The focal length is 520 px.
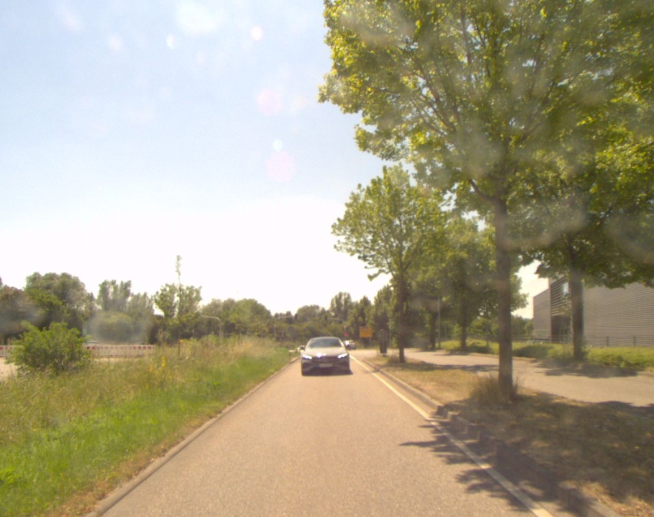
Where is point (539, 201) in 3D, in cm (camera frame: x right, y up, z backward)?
(734, 187, -1850)

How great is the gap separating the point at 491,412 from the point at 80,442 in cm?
637

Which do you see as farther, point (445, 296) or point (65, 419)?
point (445, 296)

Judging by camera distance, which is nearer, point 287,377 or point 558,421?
point 558,421

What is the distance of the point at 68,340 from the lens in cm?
1607

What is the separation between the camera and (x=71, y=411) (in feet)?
29.9

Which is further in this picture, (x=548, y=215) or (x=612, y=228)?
(x=548, y=215)

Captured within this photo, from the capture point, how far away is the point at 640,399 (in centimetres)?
996

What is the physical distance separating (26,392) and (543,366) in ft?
52.6

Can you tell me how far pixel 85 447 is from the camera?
674 centimetres

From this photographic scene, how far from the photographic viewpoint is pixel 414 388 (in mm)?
12268

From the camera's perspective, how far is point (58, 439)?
23.5ft

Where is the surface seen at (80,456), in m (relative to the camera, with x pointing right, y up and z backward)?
(-3.07, -2.44, -6.04)

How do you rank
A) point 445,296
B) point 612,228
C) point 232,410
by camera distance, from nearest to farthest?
point 232,410, point 612,228, point 445,296

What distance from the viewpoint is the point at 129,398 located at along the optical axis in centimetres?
1109

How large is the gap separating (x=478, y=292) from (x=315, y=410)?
2534cm

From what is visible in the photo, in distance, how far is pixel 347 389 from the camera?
44.2 feet

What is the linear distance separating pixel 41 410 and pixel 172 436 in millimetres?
2356

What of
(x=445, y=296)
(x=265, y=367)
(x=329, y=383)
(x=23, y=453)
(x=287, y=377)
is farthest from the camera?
(x=445, y=296)

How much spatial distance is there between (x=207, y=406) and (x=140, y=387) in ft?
8.81

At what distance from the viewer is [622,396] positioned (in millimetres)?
10453

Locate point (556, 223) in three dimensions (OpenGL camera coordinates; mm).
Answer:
(7595, 1063, -17651)

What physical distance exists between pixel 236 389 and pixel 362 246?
11308 mm
